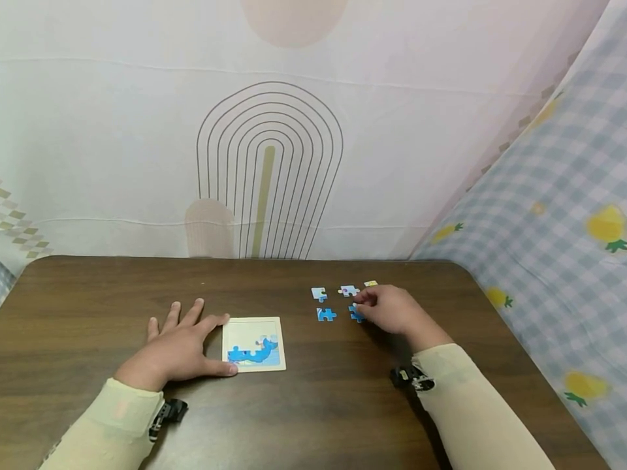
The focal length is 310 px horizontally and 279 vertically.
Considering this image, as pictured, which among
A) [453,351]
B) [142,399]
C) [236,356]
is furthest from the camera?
[236,356]

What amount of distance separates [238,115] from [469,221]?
588 millimetres

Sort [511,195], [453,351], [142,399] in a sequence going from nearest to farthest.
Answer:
[142,399]
[453,351]
[511,195]

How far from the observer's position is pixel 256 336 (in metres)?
0.57

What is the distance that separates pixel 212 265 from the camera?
677 millimetres

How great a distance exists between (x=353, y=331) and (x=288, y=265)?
21.2cm

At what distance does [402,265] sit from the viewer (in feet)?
2.71

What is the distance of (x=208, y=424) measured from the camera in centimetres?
44.8

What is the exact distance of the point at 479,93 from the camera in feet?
1.66

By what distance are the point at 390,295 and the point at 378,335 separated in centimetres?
11.9

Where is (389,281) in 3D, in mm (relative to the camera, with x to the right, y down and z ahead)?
(175, 119, 755)

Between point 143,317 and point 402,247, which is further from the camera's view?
point 402,247

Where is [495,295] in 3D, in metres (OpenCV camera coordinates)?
(0.421, 0.156, 0.785)

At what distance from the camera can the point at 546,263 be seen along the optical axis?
2.181ft

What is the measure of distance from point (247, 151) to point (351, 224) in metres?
0.28

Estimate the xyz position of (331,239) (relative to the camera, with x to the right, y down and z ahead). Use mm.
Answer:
(38, 12, 703)

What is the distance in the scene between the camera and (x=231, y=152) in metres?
0.50

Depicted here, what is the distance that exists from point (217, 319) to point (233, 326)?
0.04m

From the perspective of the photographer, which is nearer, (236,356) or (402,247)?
(236,356)

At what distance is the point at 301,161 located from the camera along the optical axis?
53.6cm

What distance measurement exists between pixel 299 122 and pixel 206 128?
14.1cm

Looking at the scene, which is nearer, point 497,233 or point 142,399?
point 142,399

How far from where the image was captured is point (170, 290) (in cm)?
60.1
